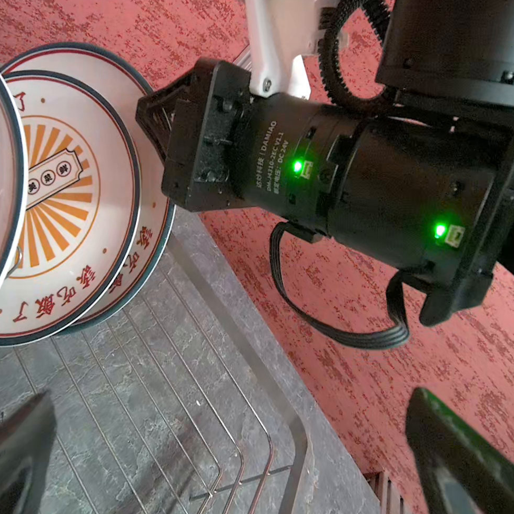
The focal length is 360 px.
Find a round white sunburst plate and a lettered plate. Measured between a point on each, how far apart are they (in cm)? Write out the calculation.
Round white sunburst plate: at (82, 217), depth ≈ 25.1 cm
Lettered plate: at (82, 61), depth ≈ 26.2 cm
Offset in the image plane ≈ 10.7 cm
Depth offset = 26.2 - 25.1 = 1.1 cm
Straight-line distance = √(offset in the image plane² + depth offset²) = √(10.7² + 1.1²) = 10.8 cm
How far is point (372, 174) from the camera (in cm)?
13.3
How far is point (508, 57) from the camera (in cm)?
10.2
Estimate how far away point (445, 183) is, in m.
0.121
